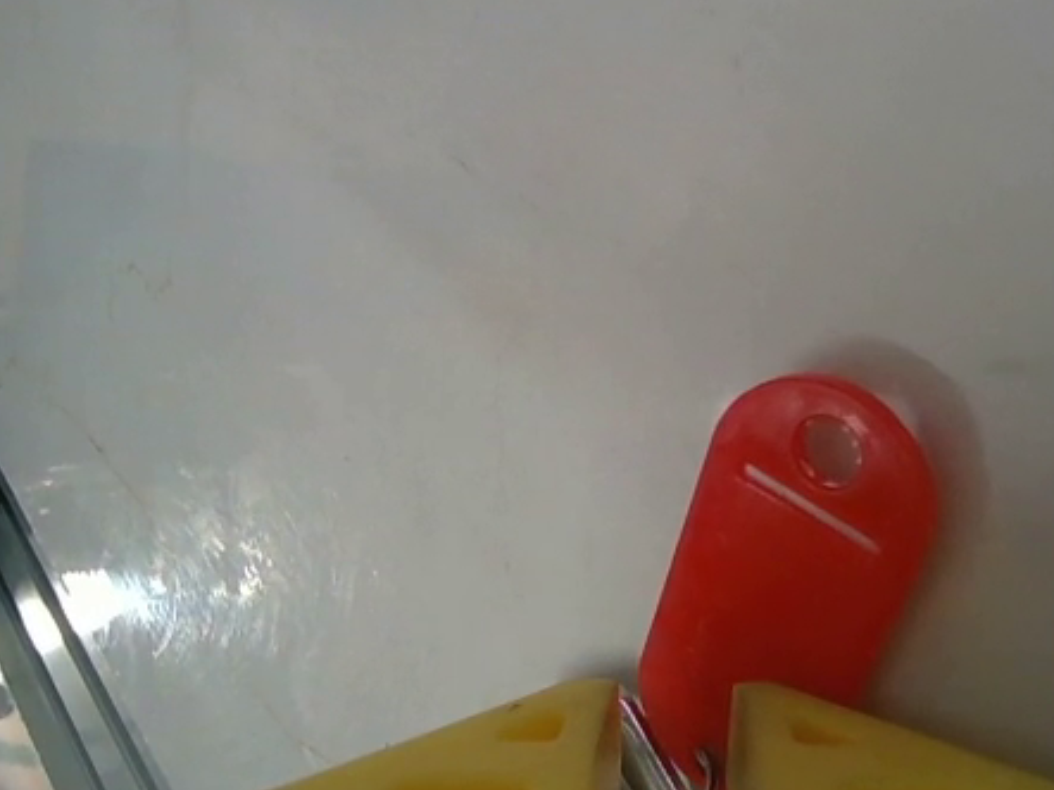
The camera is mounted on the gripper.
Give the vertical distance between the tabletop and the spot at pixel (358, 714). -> About 0.0 centimeters
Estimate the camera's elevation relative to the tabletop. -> About 7.4 centimeters
